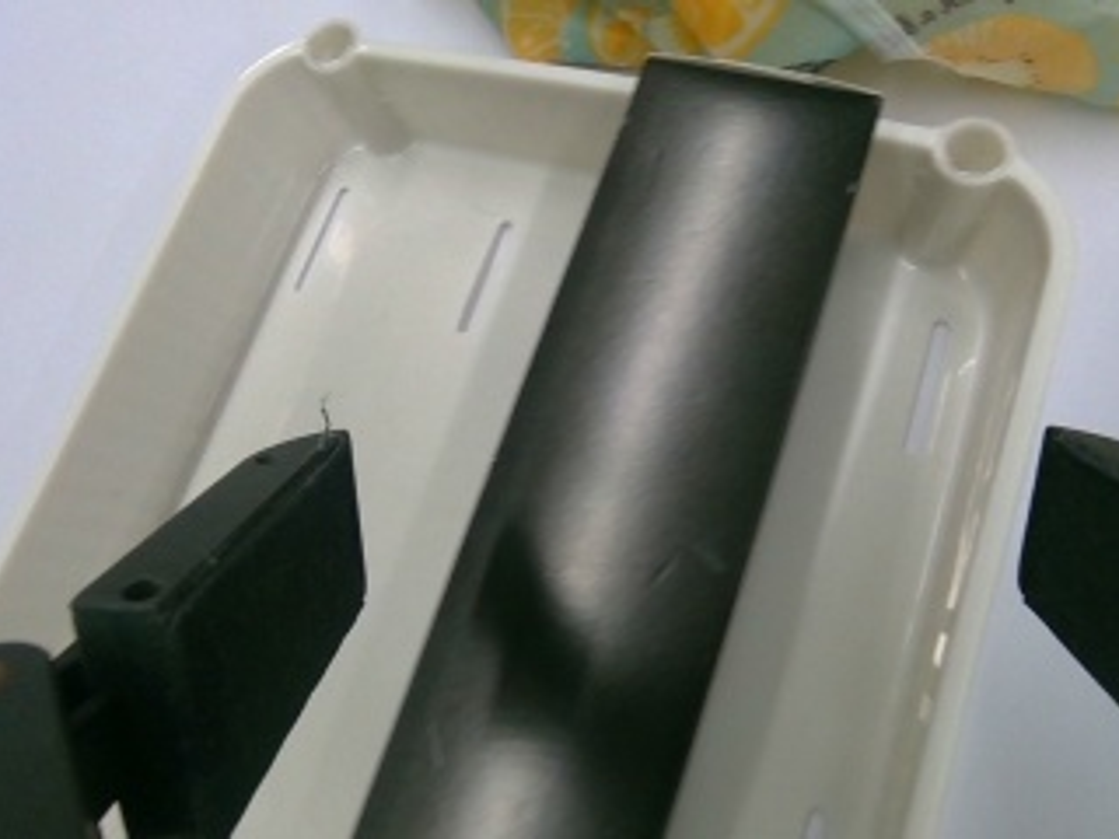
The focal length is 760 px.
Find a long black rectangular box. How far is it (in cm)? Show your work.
Position in the image: (655, 456)
Opposite edges: (509, 428), (756, 517)
Size in the image = sqrt((756 - 509)**2 + (517 - 428)**2) = 263 px
Real size ~ 4.6 cm
Depth = focal length * real size / size in the image = 760 * 4.6 / 263 = 13.3 cm
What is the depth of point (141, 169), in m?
0.250
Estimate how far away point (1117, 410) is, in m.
0.175
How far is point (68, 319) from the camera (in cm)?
23.9
